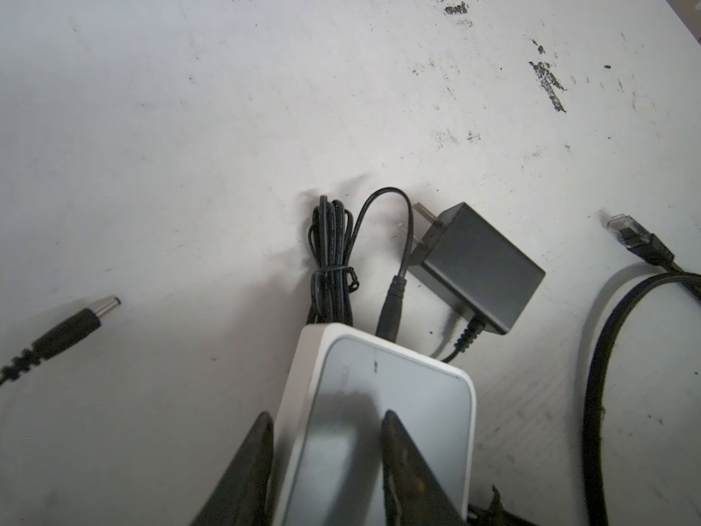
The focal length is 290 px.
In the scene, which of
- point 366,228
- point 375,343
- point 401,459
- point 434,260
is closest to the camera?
point 401,459

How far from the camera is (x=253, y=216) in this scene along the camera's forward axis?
0.14m

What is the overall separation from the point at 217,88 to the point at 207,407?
143 mm

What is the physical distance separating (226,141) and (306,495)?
0.14 meters

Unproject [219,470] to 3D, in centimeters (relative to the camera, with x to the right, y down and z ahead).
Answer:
(-4.9, 7.1, 10.6)

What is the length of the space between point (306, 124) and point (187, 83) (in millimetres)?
63

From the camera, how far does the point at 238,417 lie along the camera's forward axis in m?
0.11

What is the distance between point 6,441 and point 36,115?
0.12 meters

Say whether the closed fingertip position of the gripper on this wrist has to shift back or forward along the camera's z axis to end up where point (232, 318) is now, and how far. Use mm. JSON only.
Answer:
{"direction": "forward", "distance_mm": 26}

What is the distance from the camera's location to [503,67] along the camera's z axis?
0.771 feet

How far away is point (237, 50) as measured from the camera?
0.16m

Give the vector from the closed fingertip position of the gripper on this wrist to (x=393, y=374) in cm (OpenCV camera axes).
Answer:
(2.3, -1.3, 0.9)

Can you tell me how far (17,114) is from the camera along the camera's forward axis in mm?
113

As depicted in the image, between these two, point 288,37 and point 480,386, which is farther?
point 288,37

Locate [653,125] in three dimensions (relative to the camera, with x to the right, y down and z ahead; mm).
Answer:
(264, -113, 282)

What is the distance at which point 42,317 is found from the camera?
99 mm

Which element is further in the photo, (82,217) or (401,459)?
(82,217)

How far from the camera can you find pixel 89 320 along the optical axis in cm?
9.8

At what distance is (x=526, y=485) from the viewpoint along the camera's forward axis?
5.78 inches

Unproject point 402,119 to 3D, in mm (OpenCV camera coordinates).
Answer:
(31, -83, 185)

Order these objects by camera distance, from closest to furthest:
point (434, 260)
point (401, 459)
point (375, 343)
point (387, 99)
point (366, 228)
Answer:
point (401, 459) < point (375, 343) < point (434, 260) < point (366, 228) < point (387, 99)

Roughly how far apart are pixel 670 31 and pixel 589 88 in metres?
0.20

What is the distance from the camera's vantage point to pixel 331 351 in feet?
0.32

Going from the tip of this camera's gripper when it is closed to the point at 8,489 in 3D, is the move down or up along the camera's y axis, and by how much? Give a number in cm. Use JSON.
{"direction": "down", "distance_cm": 1.8}

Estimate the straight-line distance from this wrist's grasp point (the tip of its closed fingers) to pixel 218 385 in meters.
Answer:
0.05

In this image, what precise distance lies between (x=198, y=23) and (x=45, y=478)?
0.20m
